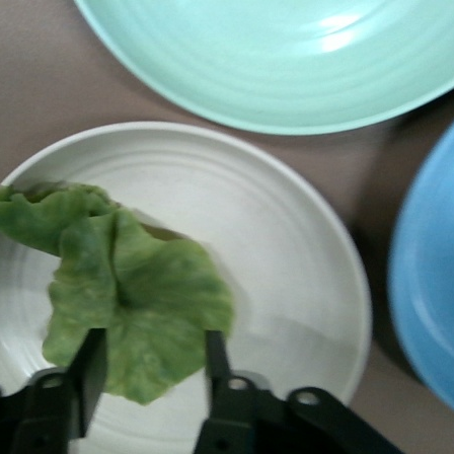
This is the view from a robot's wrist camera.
Question: Does the lettuce lie left or right of the jaws? Use a full sentence.
Answer: The lateral correction needed for the lettuce is to the left.

Question: how much do we shift the wrist sideways to center the fingers on the beige-pink plate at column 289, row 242
Give it in mm. Use a full sentence.
Answer: With respect to the gripper tips, the lateral displacement of the beige-pink plate is 60 mm right.

Question: how far ahead of the gripper tips is the beige-pink plate along its axis
Give it in mm. Use a full sentence.
Answer: The forward distance from the fingertips along the tool axis to the beige-pink plate is 18 mm.

Question: From the tips of the fingers, how far forward along the approach axis is the lettuce, in mm? Use a full sentence.
Answer: The gripper's remaining advance to be level with the lettuce is 23 mm.

